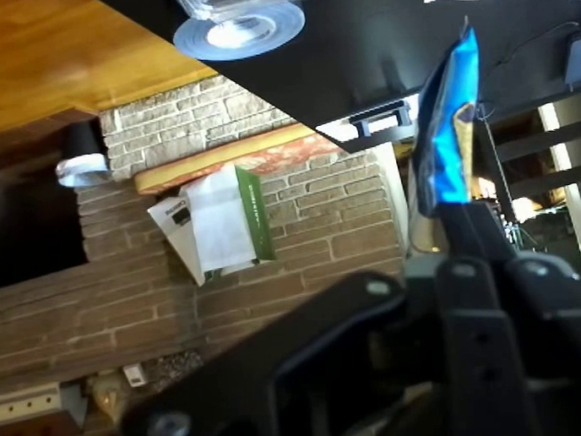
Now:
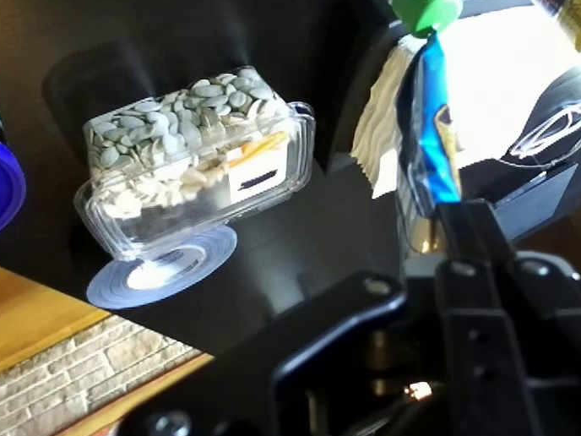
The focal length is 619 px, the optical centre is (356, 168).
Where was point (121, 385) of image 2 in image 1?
[234, 132]
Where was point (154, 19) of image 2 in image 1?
out of view
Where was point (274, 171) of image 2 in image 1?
out of view
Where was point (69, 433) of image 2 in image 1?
[189, 161]
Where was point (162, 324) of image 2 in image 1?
[247, 81]
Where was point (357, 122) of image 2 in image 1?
out of view
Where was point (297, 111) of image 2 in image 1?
out of view
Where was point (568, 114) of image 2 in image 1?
out of view
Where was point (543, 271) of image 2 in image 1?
on the gripper
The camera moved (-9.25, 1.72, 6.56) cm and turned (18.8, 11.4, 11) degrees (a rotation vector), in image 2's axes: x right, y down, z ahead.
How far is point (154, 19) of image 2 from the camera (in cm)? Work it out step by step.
Match in image 1: out of view, so can't triangulate
Depth by eye ≈ 42.1 cm
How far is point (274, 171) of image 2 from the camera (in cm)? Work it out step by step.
Match in image 1: out of view, so can't triangulate
Depth by eye ≈ 54.9 cm
